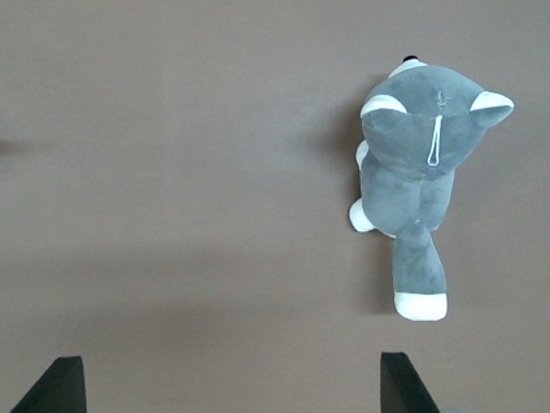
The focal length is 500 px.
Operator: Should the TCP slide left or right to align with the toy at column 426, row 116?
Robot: I'd say right.
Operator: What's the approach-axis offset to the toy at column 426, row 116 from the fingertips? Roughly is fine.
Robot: About 31 cm.
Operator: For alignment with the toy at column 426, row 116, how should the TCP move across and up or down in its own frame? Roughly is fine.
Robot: Move 16 cm to the right and 8 cm up.
